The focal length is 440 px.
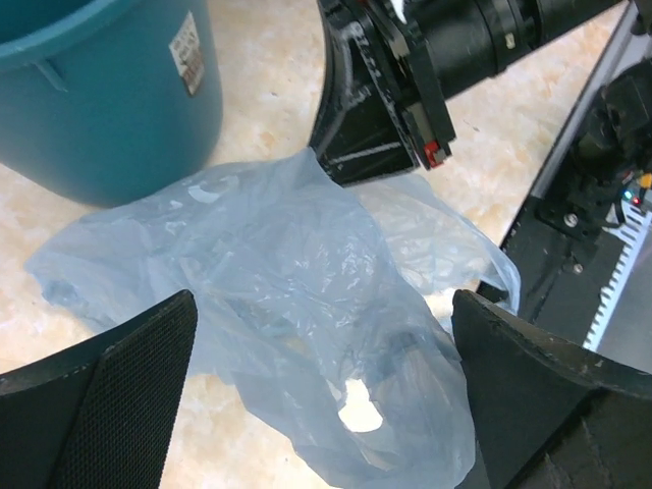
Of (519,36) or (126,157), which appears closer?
(519,36)

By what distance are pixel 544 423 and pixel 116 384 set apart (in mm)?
88

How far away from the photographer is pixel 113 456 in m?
0.09

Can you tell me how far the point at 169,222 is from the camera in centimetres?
39.1

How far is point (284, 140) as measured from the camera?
1.615 ft

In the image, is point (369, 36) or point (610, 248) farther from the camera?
point (610, 248)

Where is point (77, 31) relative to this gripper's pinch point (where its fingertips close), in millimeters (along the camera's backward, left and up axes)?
(-54, 115, 119)

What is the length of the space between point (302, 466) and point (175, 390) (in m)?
0.32

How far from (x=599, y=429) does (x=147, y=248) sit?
380mm

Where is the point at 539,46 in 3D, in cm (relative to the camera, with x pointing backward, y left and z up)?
(-22.8, -11.1, 10.3)

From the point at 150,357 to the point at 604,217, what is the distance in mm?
506

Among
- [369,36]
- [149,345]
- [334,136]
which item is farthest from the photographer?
[334,136]

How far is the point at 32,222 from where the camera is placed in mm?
450

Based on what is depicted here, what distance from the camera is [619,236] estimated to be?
47.9 centimetres

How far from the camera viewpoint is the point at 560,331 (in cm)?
44.6

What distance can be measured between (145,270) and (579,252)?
1.435ft

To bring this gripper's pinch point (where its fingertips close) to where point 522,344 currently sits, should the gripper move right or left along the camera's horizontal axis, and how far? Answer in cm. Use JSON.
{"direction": "right", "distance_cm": 4.4}

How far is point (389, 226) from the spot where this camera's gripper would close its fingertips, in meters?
0.28

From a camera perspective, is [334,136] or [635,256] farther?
[635,256]

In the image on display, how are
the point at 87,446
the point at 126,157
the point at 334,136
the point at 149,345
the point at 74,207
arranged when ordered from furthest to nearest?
the point at 74,207 > the point at 126,157 > the point at 334,136 > the point at 149,345 > the point at 87,446

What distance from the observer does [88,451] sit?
0.08 meters

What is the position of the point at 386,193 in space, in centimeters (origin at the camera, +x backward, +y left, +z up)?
(-44.0, -6.0, 5.1)

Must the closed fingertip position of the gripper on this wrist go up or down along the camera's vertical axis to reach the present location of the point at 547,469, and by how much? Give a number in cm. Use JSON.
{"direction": "down", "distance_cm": 2.5}

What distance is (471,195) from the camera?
19.22 inches

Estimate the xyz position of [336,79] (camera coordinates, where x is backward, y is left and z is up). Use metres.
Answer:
(-0.237, -0.006, 0.089)

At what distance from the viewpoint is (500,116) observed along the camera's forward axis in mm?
516

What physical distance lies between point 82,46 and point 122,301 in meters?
0.23
